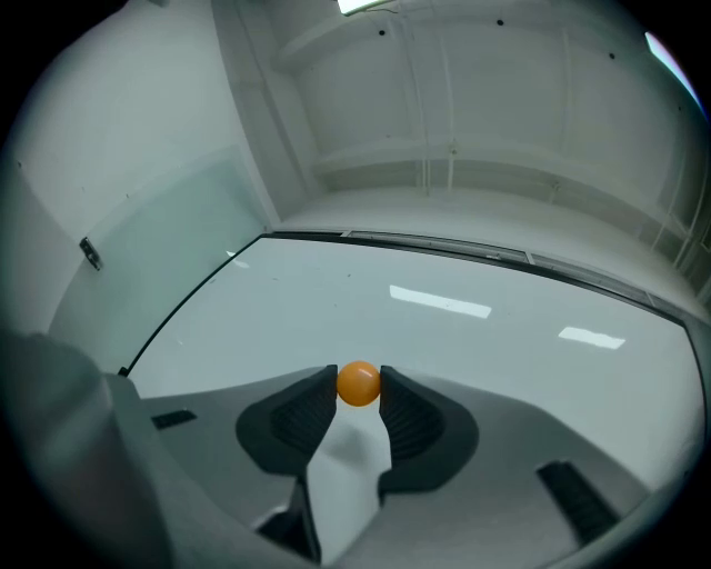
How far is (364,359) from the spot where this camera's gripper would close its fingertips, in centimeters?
5.6

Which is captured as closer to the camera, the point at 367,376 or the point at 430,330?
the point at 367,376

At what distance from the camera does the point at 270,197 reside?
165.7 centimetres

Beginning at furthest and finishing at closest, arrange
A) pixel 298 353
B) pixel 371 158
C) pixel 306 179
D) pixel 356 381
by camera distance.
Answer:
pixel 306 179
pixel 371 158
pixel 298 353
pixel 356 381

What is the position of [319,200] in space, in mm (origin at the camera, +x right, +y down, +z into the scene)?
(-501, -1109, 2066)

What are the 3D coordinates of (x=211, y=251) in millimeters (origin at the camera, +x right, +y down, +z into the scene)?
(-1203, -267, 1119)

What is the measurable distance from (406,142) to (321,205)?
115.3cm

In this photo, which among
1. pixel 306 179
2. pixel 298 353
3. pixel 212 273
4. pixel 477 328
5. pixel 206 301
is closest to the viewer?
pixel 477 328

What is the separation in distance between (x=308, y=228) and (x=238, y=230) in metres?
0.646

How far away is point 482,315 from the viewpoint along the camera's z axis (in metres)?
0.157

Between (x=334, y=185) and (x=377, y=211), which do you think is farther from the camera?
(x=334, y=185)

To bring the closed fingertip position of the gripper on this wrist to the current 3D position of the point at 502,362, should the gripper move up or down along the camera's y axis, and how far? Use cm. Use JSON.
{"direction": "down", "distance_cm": 2.0}

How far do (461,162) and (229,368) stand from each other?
6.676 ft

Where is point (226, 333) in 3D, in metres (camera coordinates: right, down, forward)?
(-0.205, 0.079, 0.218)

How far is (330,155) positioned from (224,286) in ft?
7.291

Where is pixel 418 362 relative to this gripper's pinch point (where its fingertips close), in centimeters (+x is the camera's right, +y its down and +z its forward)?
(6.4, 2.0, 3.5)

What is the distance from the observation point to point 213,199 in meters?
1.029

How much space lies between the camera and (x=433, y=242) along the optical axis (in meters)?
0.920

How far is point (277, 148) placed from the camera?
1.577 metres

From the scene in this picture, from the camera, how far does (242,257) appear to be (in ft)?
1.343

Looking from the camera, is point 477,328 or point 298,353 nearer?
point 477,328

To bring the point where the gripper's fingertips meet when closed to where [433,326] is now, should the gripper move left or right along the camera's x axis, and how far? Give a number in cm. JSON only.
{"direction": "right", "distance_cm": 8.8}

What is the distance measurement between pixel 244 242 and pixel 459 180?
7.166 feet

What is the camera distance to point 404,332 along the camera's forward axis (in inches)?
6.57

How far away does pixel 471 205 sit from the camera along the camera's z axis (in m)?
1.159

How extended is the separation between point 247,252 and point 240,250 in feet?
0.168

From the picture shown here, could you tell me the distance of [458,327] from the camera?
0.156 meters
